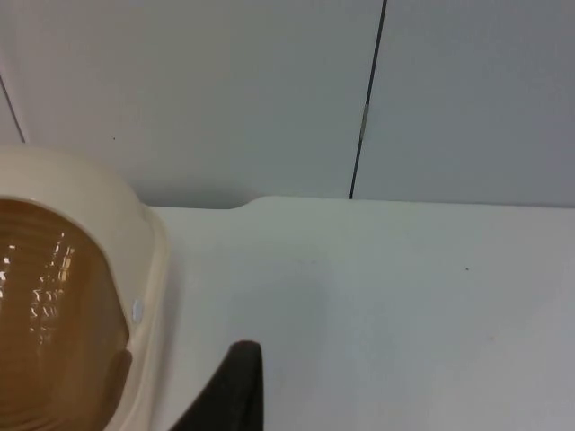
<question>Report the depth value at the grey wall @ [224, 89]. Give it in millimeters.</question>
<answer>Depth: 584 mm.</answer>
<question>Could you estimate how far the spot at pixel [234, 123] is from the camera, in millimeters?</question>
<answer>The depth is 620 mm.</answer>
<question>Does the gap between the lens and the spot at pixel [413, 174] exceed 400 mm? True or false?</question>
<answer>true</answer>
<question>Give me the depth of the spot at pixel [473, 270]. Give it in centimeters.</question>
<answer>Close to 64.1 cm.</answer>
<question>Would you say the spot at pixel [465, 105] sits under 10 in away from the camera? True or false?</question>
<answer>false</answer>
